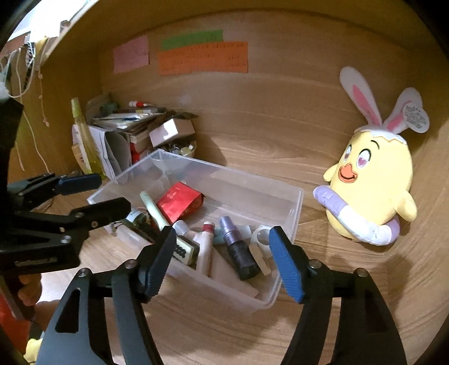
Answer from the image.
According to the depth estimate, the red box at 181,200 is 27 centimeters from the camera.
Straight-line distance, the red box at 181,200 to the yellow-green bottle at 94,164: 27 centimeters.
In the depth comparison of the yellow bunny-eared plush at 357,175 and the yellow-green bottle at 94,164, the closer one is the yellow bunny-eared plush.
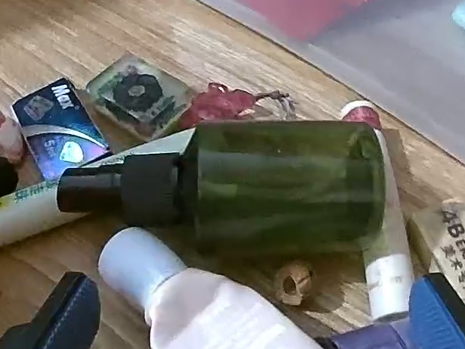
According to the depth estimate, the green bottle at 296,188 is 12 centimeters from the camera.
